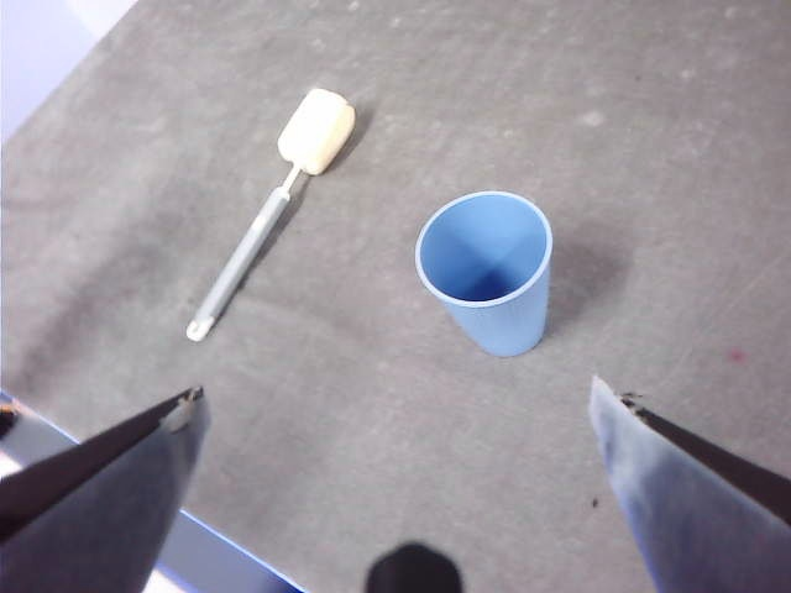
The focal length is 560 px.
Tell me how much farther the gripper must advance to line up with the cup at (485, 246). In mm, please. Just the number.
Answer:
262
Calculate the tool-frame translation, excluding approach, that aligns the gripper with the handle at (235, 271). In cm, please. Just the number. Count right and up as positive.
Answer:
(-15.7, -9.5)
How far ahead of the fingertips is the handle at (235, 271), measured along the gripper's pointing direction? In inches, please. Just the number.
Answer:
14.8
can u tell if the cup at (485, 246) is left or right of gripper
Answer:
right
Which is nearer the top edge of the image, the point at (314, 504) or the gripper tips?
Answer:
the gripper tips
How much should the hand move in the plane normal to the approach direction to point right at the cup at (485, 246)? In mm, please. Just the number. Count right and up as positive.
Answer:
(57, -37)
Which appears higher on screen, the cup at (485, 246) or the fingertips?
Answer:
the cup at (485, 246)
